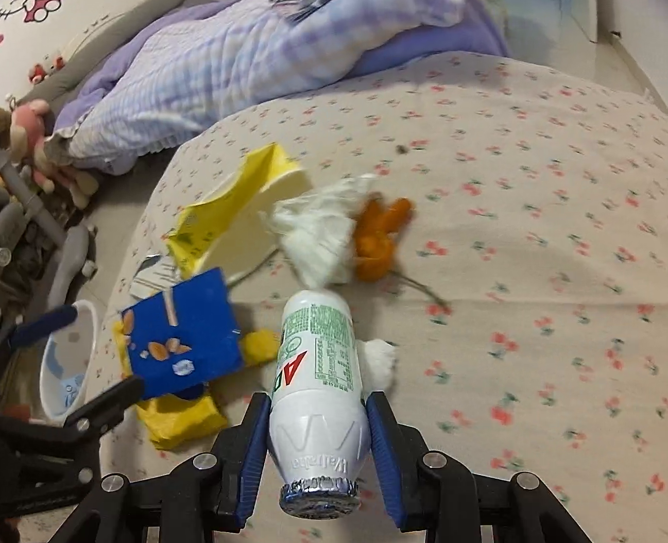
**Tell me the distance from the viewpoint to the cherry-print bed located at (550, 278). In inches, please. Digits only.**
6.6

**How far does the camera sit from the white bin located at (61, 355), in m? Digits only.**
0.369

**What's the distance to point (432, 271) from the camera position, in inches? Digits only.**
7.7

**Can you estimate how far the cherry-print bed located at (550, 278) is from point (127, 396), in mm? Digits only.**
256

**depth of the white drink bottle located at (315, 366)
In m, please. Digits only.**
0.107

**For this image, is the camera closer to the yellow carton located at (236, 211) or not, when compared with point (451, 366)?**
Nope.

